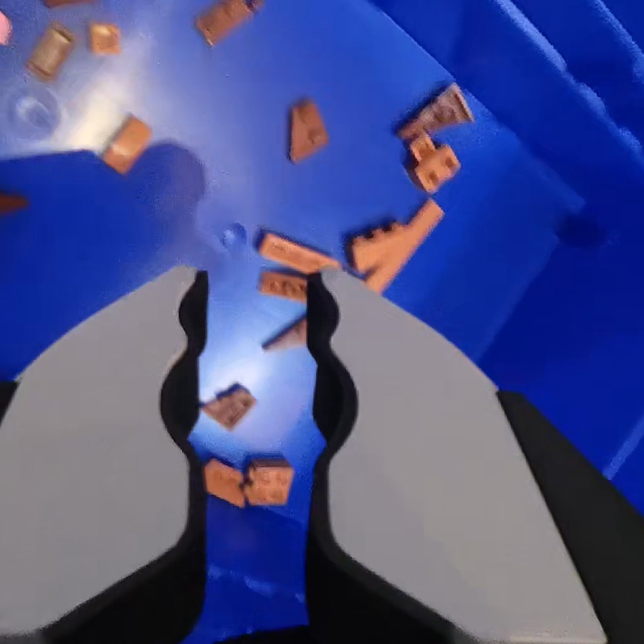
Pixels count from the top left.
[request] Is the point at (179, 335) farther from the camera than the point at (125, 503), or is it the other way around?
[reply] The point at (179, 335).
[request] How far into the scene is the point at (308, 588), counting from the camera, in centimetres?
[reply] About 8.0 centimetres.
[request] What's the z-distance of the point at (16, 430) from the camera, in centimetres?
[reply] About 8.2 centimetres.
